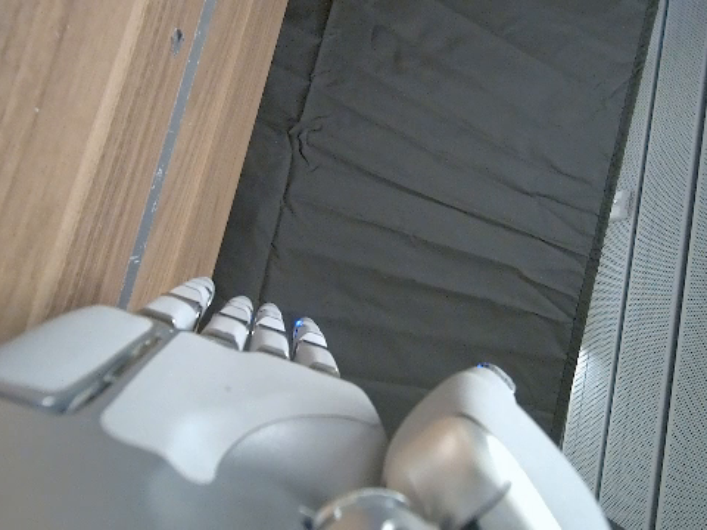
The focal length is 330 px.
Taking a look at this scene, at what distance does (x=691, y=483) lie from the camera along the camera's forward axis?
1118mm

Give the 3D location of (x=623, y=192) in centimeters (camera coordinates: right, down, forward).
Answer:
(124.3, -30.9, 160.7)

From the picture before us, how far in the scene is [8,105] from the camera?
0.380 ft

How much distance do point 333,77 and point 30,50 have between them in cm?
62.0

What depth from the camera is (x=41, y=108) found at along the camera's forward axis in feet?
0.427

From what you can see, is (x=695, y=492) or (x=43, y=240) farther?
(x=695, y=492)

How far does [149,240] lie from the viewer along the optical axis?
25.3 centimetres

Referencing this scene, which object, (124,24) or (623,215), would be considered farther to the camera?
(623,215)

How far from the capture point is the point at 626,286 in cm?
149.9

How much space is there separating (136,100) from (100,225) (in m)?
0.074

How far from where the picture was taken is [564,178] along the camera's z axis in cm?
83.7

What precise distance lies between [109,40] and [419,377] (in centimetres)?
68.8

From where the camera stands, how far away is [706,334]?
119.1 centimetres

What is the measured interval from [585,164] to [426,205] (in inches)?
17.37

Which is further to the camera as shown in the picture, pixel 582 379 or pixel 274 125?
pixel 582 379

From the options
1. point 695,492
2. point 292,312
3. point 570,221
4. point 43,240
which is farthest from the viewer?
point 695,492

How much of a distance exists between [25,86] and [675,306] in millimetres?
1787

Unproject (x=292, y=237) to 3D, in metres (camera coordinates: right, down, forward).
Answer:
(-0.119, -0.047, 0.617)

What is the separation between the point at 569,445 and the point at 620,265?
786 mm

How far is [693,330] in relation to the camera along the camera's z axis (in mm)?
1228

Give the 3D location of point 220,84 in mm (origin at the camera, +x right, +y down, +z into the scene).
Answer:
(-136, -169, 326)

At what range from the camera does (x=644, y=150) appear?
1.580 m

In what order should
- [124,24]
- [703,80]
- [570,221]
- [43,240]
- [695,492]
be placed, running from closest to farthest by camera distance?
[43,240] → [124,24] → [570,221] → [695,492] → [703,80]
